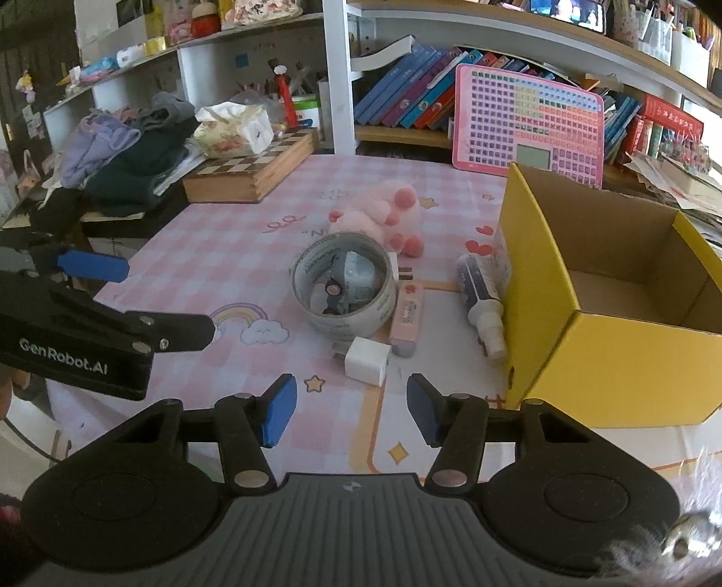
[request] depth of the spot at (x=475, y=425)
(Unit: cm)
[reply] about 7.5 centimetres
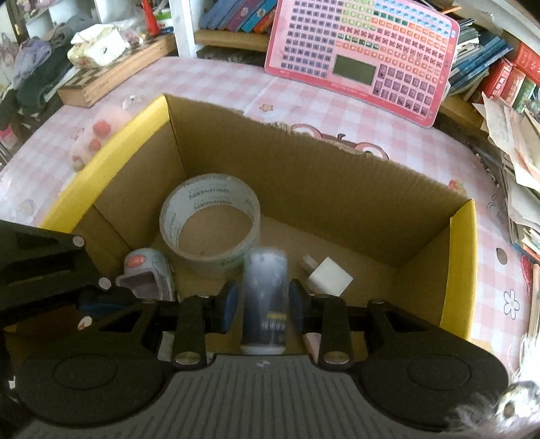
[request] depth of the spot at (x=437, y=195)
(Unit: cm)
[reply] about 13.0 centimetres
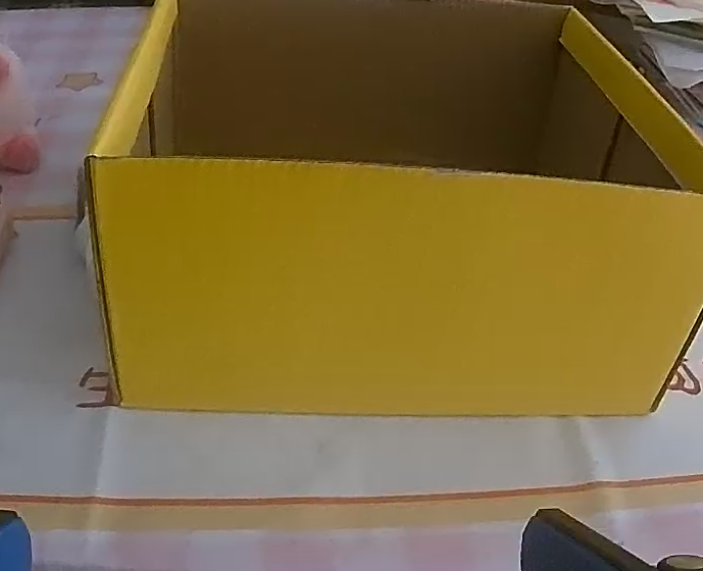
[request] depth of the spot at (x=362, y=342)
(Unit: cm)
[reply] about 28.6 centimetres
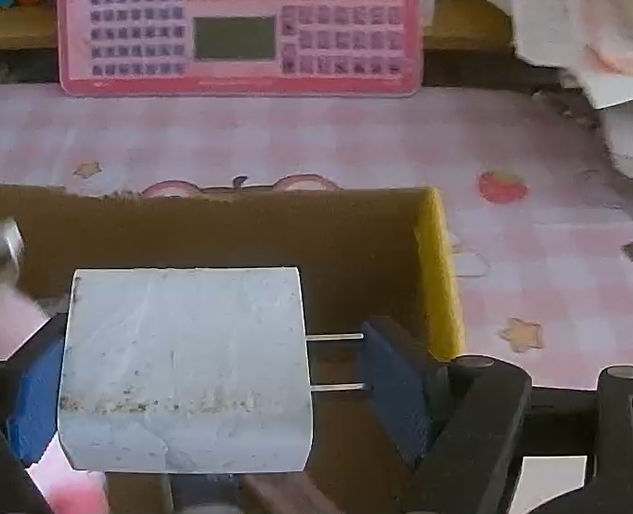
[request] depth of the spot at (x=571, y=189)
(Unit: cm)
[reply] about 48.6 centimetres
